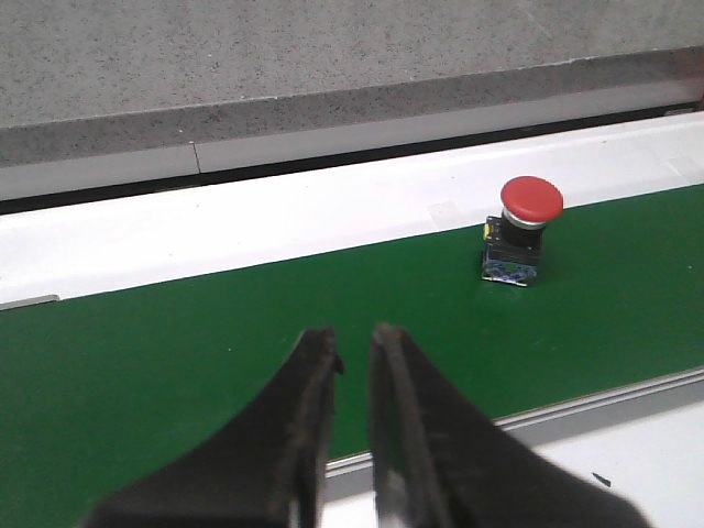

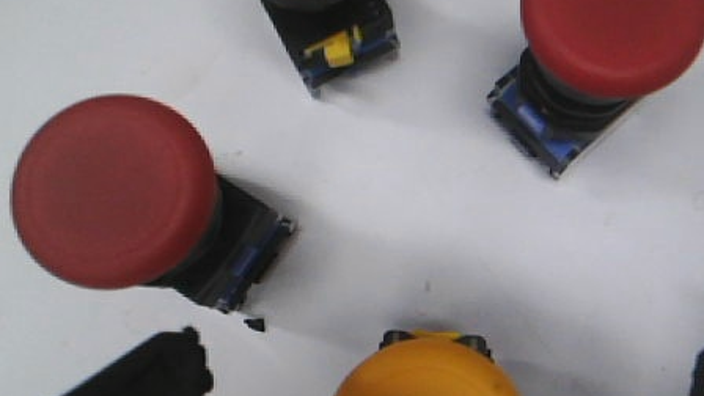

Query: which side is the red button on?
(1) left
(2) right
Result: (1)
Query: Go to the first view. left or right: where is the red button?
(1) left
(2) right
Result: (2)
